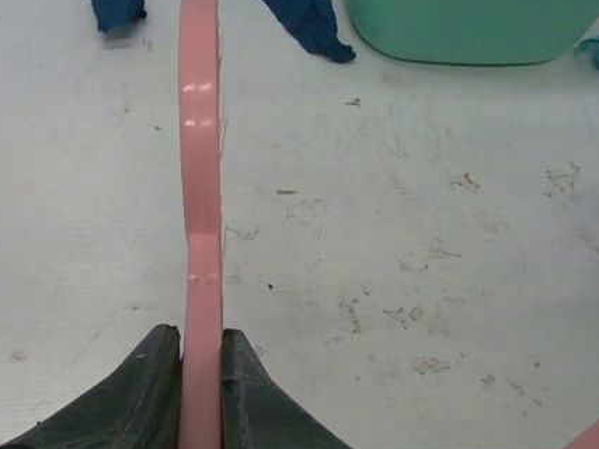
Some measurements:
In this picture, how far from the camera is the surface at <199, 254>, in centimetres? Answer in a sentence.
In this image, the depth of the surface at <199, 254> is roughly 13.5cm.

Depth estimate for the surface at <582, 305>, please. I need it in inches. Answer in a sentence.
The surface at <582, 305> is at a depth of 15.7in.

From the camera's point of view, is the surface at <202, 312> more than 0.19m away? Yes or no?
No.

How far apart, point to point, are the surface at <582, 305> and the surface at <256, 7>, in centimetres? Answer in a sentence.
The surface at <582, 305> and the surface at <256, 7> are 31.1cm apart.

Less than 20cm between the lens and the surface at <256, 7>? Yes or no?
No.

